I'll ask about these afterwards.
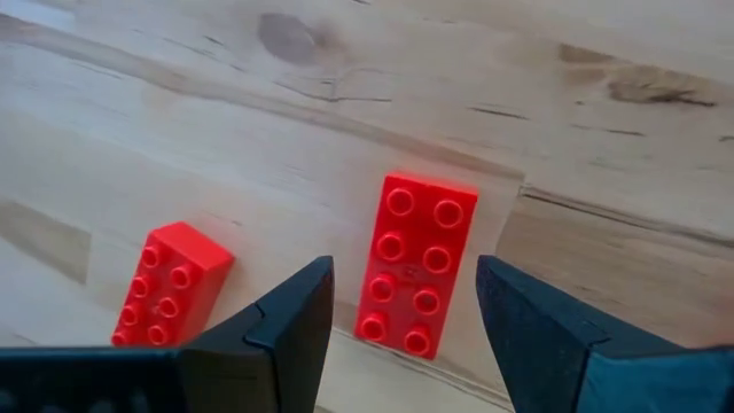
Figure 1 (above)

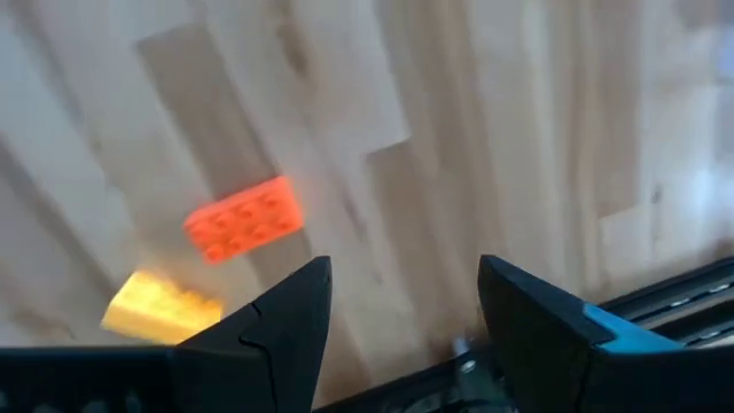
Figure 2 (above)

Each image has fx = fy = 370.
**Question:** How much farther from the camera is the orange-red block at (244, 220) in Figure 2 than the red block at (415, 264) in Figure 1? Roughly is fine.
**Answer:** 9 cm

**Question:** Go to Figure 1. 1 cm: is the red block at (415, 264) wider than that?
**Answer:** yep

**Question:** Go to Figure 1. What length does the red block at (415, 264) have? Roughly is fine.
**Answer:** 6 cm

